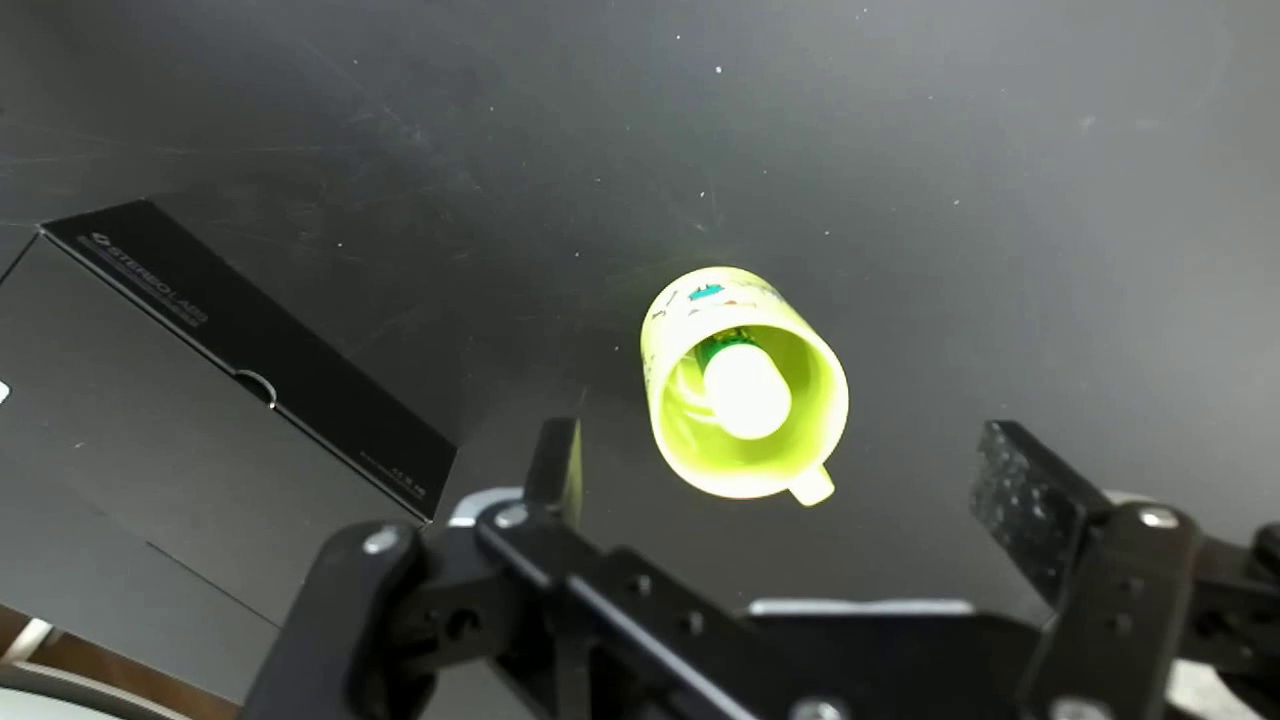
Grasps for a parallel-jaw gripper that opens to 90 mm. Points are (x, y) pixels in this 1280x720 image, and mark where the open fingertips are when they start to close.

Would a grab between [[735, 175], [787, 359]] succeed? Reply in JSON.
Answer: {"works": false, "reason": "finger_hits_object"}

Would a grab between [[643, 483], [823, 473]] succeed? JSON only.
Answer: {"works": false, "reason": "slips"}

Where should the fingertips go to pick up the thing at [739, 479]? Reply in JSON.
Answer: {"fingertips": [[642, 372], [852, 361]]}

